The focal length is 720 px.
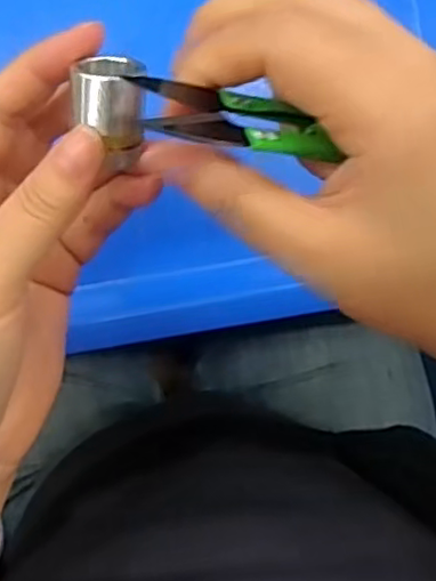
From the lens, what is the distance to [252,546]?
0.32 metres

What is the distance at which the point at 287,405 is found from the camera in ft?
1.80

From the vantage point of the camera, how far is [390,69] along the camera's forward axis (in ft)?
0.58

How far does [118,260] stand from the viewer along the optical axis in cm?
33.5

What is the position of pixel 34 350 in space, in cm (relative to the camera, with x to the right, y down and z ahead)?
(-6.1, 2.0, 23.7)

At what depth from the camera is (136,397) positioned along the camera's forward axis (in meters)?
0.55

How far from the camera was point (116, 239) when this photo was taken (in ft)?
1.11

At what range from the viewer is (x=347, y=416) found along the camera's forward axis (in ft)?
1.78

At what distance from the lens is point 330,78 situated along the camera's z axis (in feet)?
0.57

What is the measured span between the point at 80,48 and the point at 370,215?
9.6 cm

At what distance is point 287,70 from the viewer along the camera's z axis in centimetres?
17.6

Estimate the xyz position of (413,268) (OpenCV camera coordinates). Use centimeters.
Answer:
(4.9, -0.7, 19.7)

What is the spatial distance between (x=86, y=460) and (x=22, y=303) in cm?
26.6

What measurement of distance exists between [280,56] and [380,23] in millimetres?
30

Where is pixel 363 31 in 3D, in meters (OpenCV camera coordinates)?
(0.036, -0.065, 0.181)
